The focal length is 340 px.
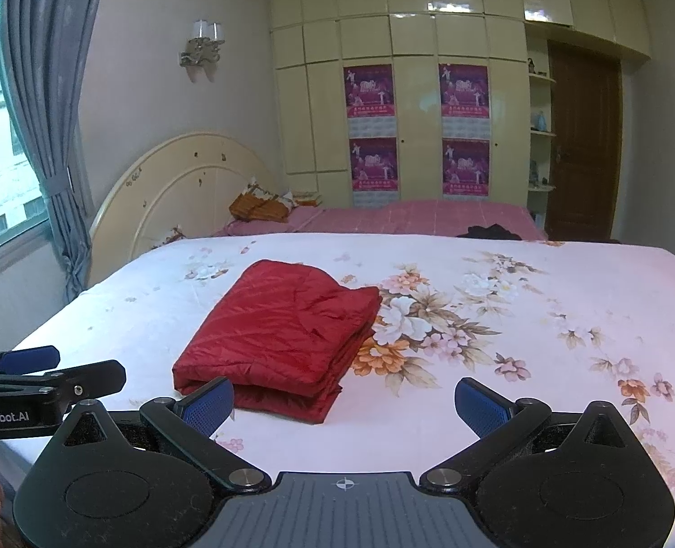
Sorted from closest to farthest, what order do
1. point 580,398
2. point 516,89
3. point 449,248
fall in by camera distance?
point 580,398 < point 449,248 < point 516,89

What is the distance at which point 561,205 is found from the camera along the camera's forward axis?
2730 mm

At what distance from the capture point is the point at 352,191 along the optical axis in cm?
279.2

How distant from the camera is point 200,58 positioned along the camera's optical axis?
152.9 cm

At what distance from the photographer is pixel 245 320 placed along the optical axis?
0.424m

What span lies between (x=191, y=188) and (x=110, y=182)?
49.3 cm

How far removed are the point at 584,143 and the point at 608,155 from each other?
0.296 m

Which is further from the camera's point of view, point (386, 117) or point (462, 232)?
point (386, 117)

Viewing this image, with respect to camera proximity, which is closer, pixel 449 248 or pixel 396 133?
pixel 449 248

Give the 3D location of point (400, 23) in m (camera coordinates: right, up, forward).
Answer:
(0.457, 1.953, 2.057)

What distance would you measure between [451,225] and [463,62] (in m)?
1.469

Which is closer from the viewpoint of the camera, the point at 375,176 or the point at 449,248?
the point at 449,248

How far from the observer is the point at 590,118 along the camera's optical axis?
2267 mm

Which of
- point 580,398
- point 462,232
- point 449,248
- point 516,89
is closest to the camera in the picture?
point 580,398

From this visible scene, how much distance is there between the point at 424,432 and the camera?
33.2cm

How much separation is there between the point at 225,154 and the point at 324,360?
73.01 inches

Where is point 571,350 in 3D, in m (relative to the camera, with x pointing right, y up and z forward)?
(0.349, -0.108, 0.409)

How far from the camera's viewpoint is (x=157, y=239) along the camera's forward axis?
138.8 cm

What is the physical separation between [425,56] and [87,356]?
271.6 centimetres

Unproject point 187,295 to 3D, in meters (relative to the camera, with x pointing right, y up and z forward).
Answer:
(-0.317, -0.042, 0.667)

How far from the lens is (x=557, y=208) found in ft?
9.033

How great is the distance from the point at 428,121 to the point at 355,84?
0.638 metres

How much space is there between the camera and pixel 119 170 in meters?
1.198
